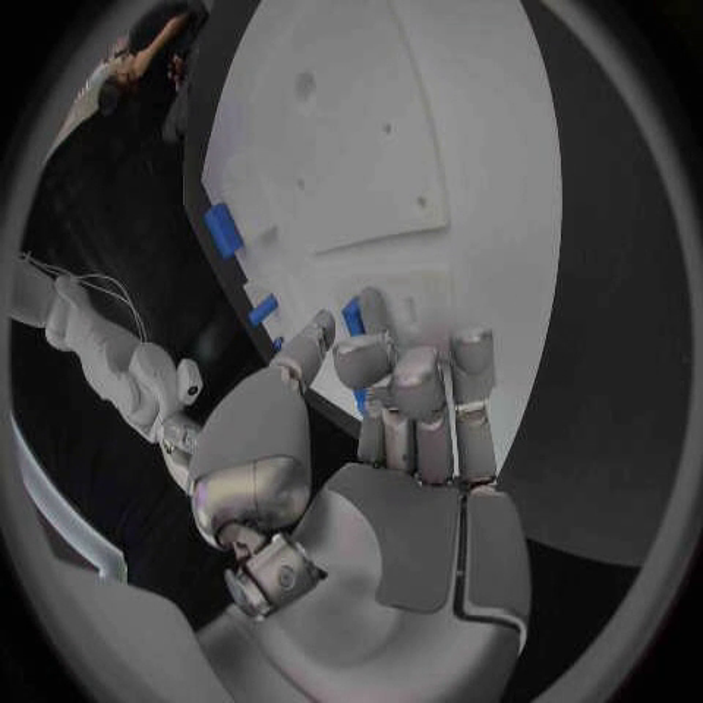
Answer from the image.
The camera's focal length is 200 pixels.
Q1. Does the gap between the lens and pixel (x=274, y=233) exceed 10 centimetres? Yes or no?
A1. Yes

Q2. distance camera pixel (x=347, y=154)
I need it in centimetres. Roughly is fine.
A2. 8 centimetres

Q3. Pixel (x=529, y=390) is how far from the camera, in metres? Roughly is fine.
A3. 0.09 metres

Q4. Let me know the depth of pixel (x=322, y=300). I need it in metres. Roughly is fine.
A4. 0.18 metres

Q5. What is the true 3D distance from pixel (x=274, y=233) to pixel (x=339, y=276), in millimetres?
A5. 85 millimetres

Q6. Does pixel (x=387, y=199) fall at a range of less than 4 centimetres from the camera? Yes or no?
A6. No

